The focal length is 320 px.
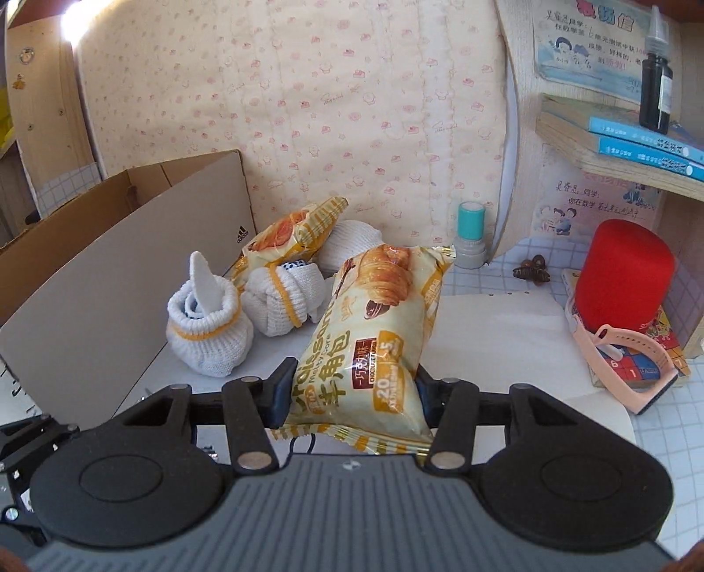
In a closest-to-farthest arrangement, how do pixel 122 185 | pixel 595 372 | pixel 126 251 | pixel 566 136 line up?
pixel 566 136, pixel 595 372, pixel 126 251, pixel 122 185

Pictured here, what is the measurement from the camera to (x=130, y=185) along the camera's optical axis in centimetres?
39.4

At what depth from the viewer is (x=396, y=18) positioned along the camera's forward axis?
8.16 inches

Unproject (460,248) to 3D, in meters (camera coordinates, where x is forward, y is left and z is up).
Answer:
(0.307, -0.104, 0.036)

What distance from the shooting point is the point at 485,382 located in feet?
0.66

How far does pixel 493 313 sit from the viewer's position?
25.3 cm

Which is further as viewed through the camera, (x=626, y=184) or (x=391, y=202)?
(x=391, y=202)

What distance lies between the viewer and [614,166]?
125 millimetres

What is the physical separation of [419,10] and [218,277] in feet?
0.87

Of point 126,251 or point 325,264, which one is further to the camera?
point 325,264

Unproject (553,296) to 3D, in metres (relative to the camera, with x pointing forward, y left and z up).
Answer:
(0.259, -0.181, -0.009)

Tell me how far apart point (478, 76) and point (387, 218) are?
0.17 metres

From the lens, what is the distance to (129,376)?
214 mm

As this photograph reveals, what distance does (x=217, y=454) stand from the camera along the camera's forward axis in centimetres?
17.0

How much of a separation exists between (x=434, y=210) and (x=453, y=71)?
13.9cm

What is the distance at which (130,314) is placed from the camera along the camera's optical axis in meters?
0.22

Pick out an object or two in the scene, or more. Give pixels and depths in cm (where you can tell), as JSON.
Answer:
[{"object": "red cylinder", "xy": [624, 276], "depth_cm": 16.5}, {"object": "croissant packet", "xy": [374, 335]}]

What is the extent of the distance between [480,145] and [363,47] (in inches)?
5.35
